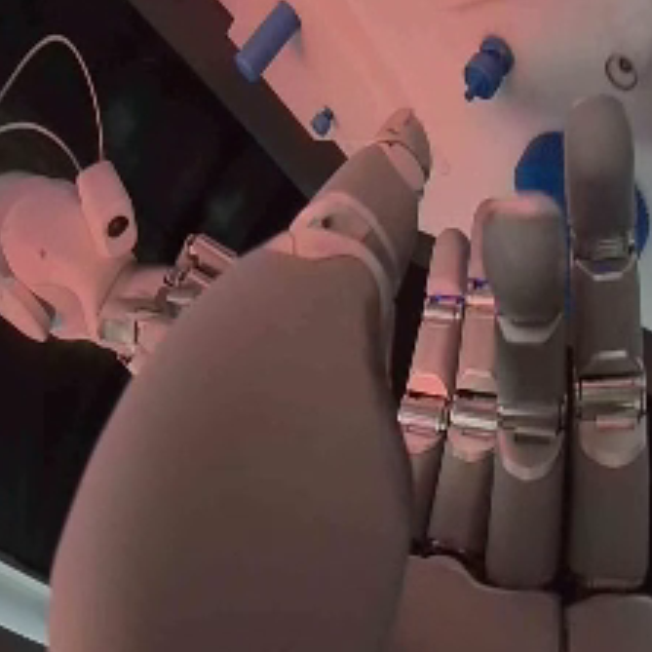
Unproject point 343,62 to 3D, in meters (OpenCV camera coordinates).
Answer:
(0.009, -0.119, 0.205)

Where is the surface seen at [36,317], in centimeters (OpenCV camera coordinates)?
(-25.2, -0.6, 29.4)

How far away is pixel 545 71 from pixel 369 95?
11.6cm

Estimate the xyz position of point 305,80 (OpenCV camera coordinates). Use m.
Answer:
(-0.015, -0.136, 0.256)

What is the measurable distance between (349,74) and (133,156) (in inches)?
30.26

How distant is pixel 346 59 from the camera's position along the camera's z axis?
7.95 inches

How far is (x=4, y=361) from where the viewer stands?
809mm

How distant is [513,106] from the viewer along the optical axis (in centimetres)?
14.7

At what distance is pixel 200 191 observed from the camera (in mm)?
936

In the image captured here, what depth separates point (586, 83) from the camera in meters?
0.107

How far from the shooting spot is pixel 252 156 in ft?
3.252

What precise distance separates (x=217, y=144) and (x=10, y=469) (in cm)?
88.7

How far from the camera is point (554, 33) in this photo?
0.336 feet

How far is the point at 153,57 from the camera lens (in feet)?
2.635

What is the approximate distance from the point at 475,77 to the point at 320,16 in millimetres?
97

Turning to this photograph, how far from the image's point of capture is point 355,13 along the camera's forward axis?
170mm
